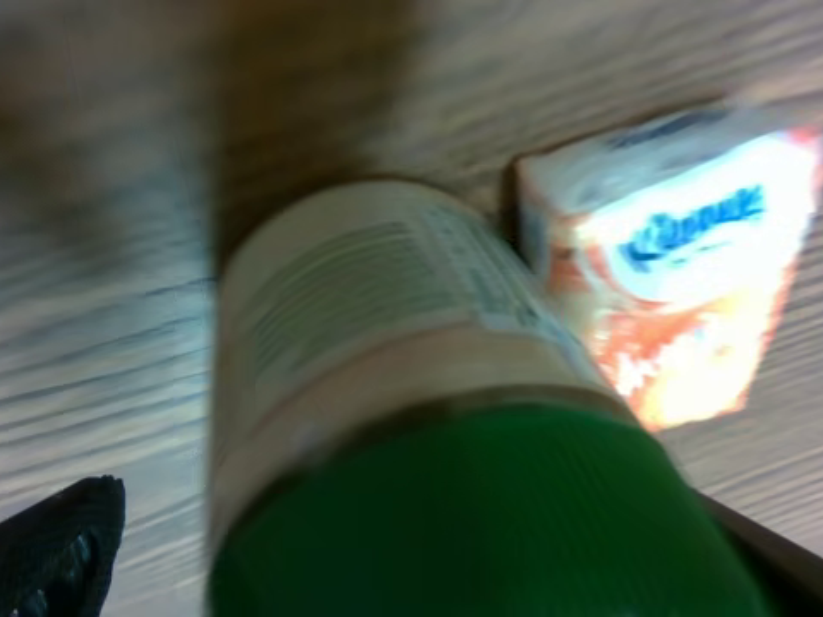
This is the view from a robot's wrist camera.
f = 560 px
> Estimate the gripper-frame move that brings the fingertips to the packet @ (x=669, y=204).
Right 5 cm, then up 5 cm, then forward 3 cm.
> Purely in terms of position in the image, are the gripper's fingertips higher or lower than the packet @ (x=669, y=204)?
Lower.
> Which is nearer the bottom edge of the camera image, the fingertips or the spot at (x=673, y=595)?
The spot at (x=673, y=595).
